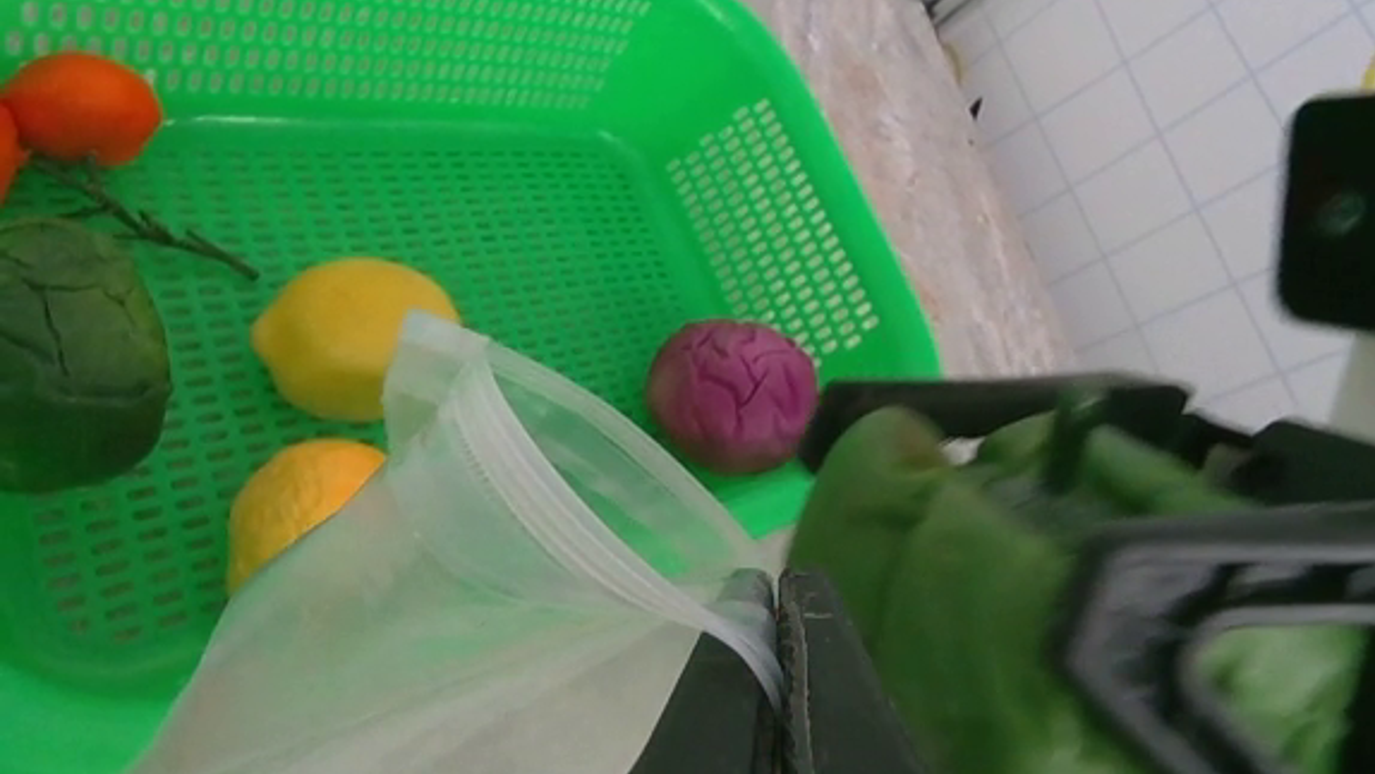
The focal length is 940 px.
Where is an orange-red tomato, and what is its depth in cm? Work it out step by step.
Position in the image: (85, 109)
Edges: (81, 53), (81, 159)
Size in pixels = 159 - 53 = 106 px
Actual size ≈ 3.4 cm
Depth = focal length × actual size / size in pixels = 940 × 3.4 / 106 = 30.2 cm
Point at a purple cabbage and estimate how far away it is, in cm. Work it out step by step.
Position in the image: (734, 394)
Edges: (700, 467), (758, 325)
Size in pixels = √((758 - 700)² + (467 - 325)²) = 153 px
Actual size ≈ 6.7 cm
Depth = focal length × actual size / size in pixels = 940 × 6.7 / 153 = 41.2 cm
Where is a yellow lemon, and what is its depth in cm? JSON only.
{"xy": [350, 334], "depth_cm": 31.2}
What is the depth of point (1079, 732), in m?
0.09
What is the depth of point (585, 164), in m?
0.48
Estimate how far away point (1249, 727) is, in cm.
9.2
